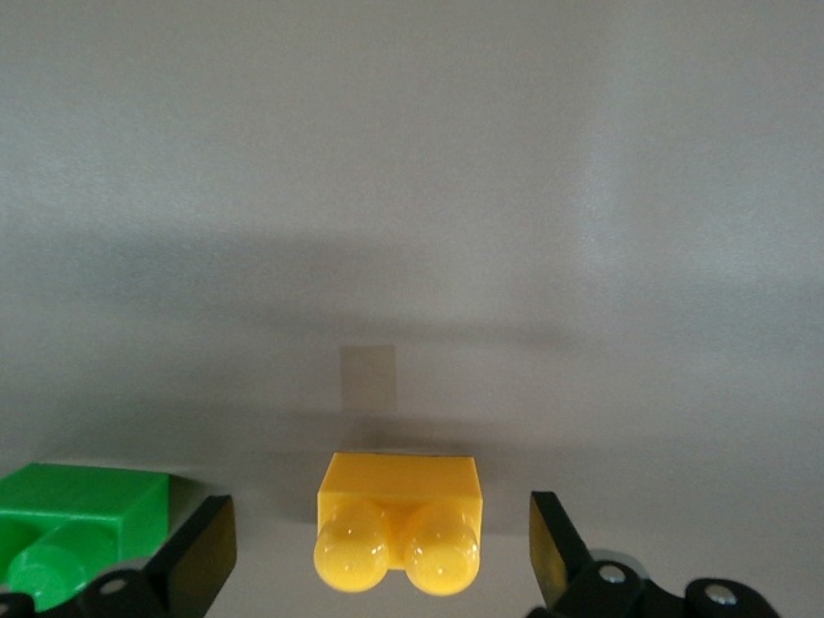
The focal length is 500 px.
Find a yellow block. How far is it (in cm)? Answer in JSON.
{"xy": [393, 511], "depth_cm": 19.2}
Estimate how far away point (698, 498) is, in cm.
22.9
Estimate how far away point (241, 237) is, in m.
0.212
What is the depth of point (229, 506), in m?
0.147
